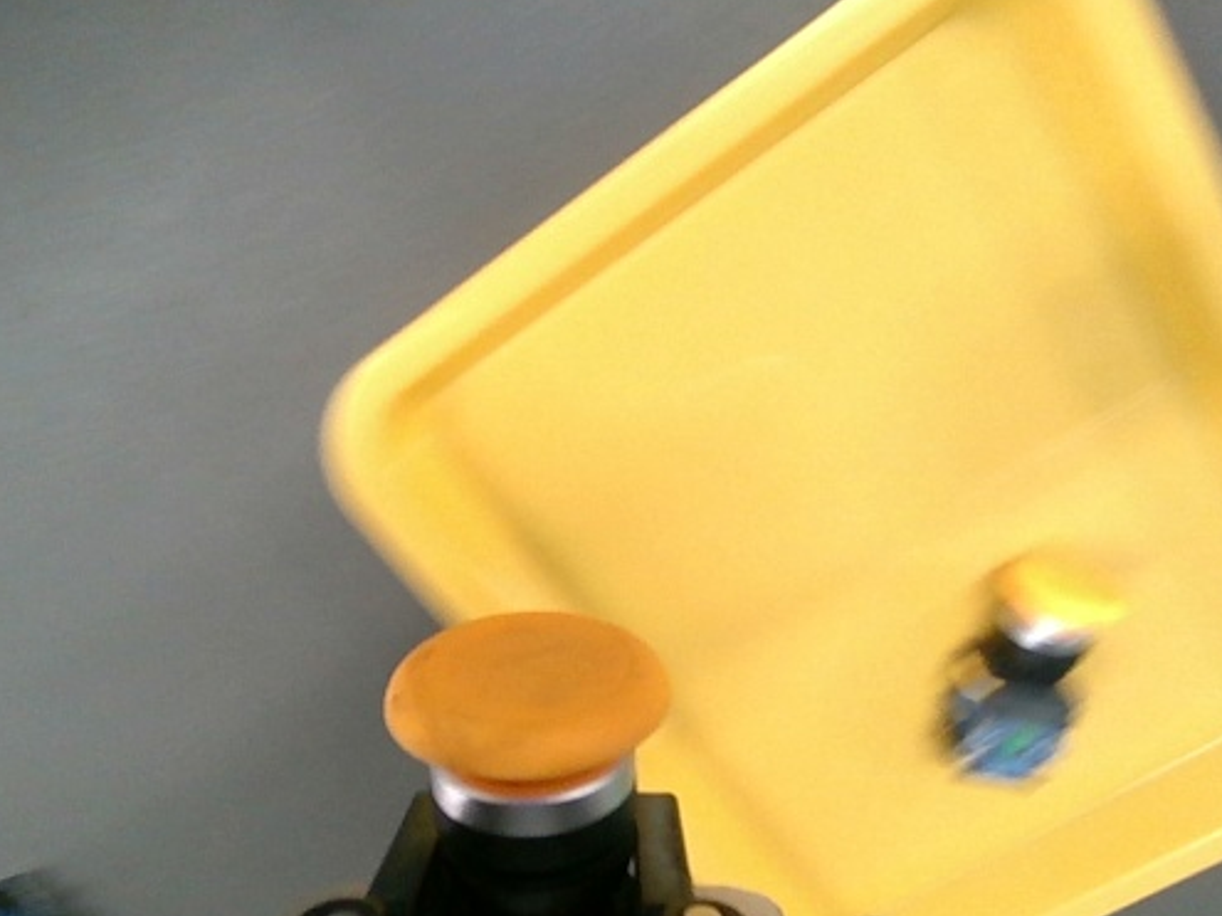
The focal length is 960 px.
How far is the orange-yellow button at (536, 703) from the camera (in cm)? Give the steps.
Physical span ≈ 3.9 cm
Edge pixels: (386, 703), (667, 703)
Apparent span = 667 - 386 = 281 px
Distance from the camera = focal length * physical span / apparent span = 960 * 3.9 / 281 = 13.3 cm
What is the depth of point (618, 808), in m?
0.13
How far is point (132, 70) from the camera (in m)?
0.29
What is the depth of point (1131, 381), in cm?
31.7
